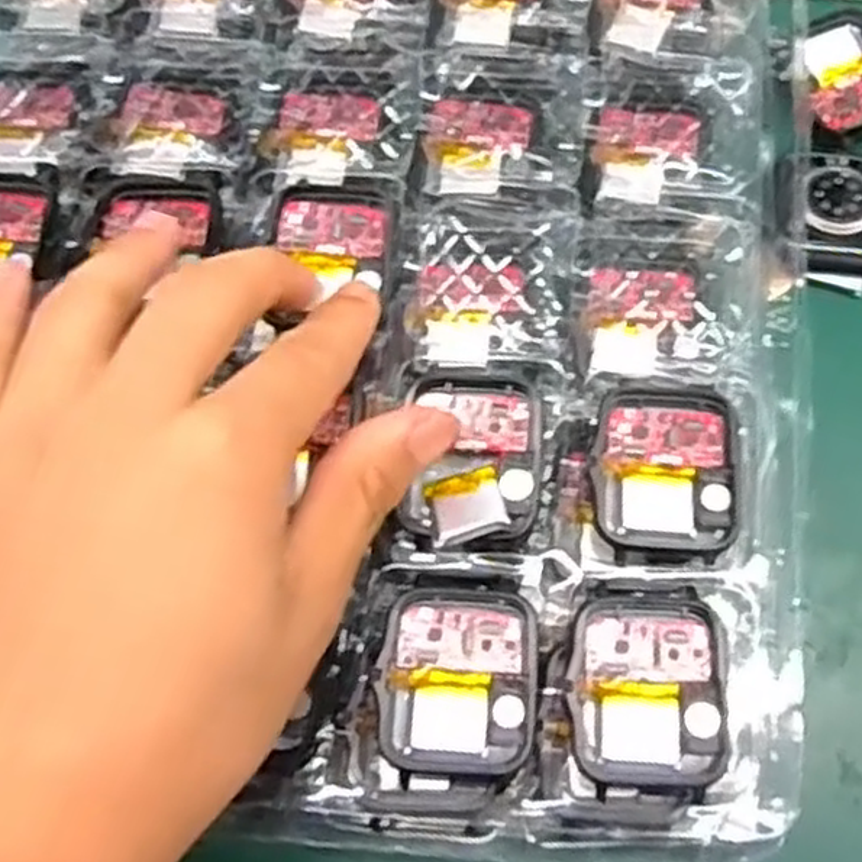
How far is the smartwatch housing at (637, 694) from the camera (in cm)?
24.0
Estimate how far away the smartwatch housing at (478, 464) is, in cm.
26.1
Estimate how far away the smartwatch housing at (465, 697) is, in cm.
24.4
